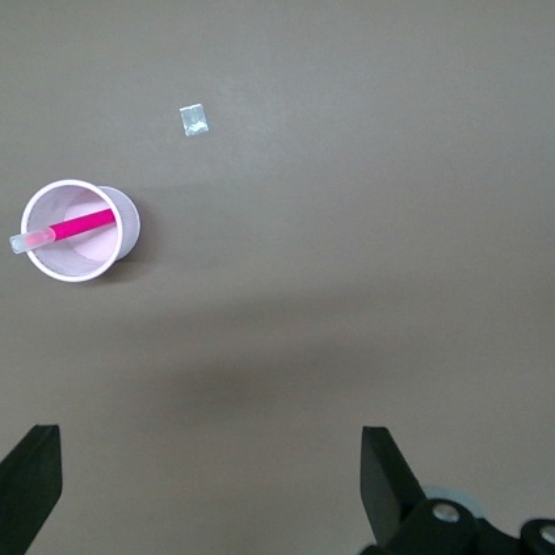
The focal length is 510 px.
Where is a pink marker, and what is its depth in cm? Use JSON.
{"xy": [29, 240], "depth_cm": 43.8}
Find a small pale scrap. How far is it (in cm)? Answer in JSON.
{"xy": [193, 114], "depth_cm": 52.7}
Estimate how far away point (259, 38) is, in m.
0.519
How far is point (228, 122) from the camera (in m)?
0.529
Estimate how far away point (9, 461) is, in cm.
12.7
